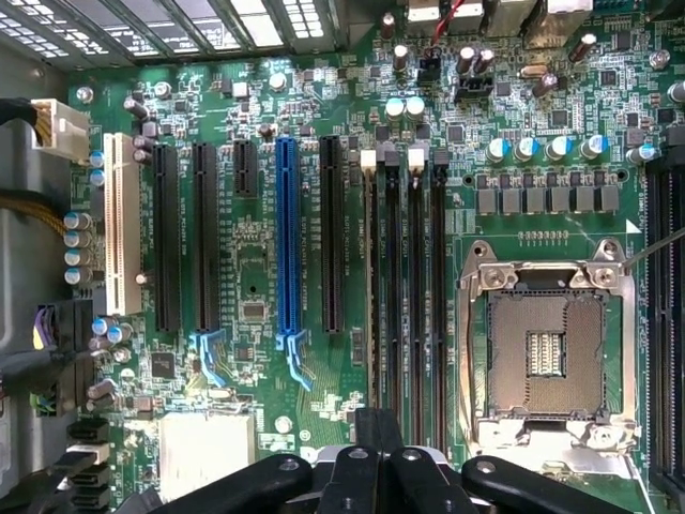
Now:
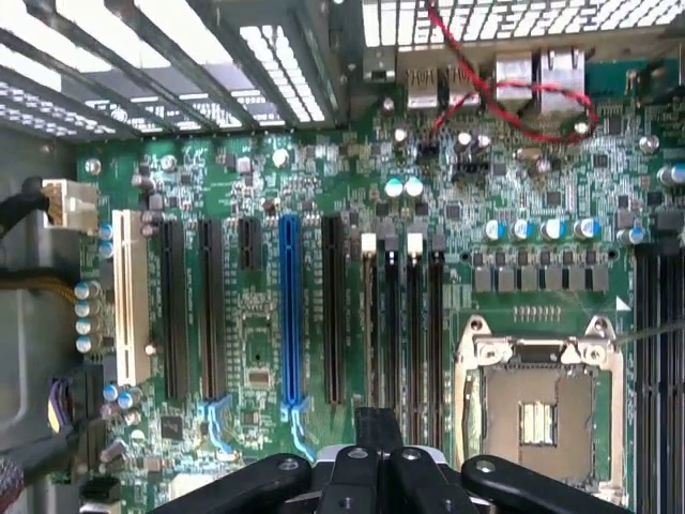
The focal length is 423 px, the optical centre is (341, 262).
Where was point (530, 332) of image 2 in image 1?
[536, 256]
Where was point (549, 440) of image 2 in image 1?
[558, 371]
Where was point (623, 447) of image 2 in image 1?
[635, 377]
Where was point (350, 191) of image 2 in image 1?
[349, 114]
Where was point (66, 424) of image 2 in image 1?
[51, 344]
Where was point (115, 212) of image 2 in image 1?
[106, 136]
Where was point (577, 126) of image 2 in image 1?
[584, 38]
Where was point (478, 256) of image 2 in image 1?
[482, 178]
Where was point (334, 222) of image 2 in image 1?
[333, 142]
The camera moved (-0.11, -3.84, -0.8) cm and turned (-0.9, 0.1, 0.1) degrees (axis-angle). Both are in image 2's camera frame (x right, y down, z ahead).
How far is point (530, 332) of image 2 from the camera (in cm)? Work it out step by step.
In image 1: (536, 256)
Lens distortion: small
With the camera's turn undone = (536, 256) rotated by (0.9, -0.1, -0.1) degrees = (535, 249)
Shift in y = 249 - 332 = -83 px
Pixels from centre = 249 - 262 = -13 px
Depth = (focal length · move down - pixels from centre · move ahead) / shift = (423 · (-3.84) - (-13) · (-0.8)) / (-83) = (-1624.32 - 10.4) / (-83) = -1634.72 / (-83) = 19.7 cm
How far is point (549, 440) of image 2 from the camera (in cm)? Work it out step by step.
In image 1: (558, 371)
Lens distortion: small
With the camera's turn undone = (558, 371) rotated by (0.9, -0.1, -0.1) degrees = (556, 363)
Shift in y = 363 - 440 = -77 px
Pixels from centre = 363 - 262 = 101 px
Depth = (focal length · move down - pixels from centre · move ahead) / shift = (423 · (-3.84) - 101 · (-0.8)) / (-77) = (-1624.32 - (-80.8)) / (-77) = -1543.52 / (-77) = 20.0 cm
